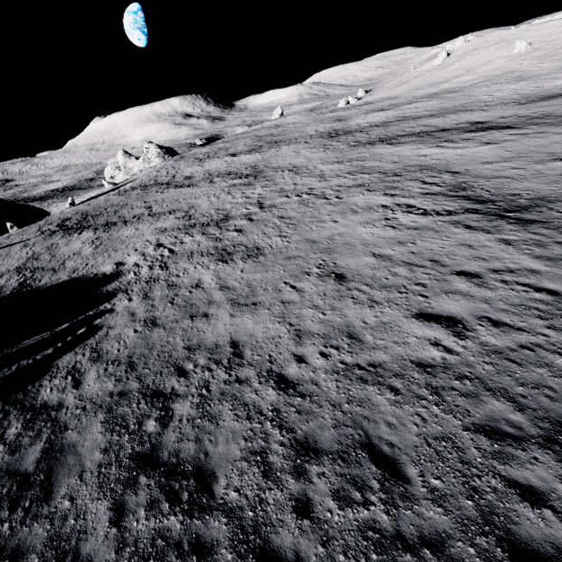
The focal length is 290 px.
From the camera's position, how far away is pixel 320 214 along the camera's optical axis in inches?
791

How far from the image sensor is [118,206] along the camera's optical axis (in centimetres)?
3662

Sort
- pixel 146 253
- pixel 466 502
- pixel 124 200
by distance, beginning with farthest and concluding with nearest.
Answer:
1. pixel 124 200
2. pixel 146 253
3. pixel 466 502

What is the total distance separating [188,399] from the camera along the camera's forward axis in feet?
28.9

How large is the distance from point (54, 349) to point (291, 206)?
1742 cm

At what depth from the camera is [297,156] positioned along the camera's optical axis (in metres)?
40.8

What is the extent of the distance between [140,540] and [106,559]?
638mm

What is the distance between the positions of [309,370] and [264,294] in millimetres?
4968

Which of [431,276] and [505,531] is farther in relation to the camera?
[431,276]

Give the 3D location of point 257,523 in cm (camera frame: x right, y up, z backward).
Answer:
(-47, -475, -560)

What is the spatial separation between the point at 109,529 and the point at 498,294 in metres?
12.7

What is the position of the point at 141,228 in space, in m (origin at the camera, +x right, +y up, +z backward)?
(-12.82, 4.82, -26.44)

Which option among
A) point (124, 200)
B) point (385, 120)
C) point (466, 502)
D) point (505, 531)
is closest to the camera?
point (505, 531)

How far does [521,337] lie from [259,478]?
8.05 meters

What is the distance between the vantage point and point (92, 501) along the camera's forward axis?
668 cm

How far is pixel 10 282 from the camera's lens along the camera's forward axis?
2047 cm

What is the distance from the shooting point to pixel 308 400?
7.85 m

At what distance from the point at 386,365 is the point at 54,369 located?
41.2ft

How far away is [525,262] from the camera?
36.2 feet

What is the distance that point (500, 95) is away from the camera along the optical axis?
47.2 m

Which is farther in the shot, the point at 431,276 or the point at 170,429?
the point at 431,276

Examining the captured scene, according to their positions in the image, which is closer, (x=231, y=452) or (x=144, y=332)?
(x=231, y=452)

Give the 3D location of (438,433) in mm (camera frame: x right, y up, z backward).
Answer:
(3492, -3372, -6336)
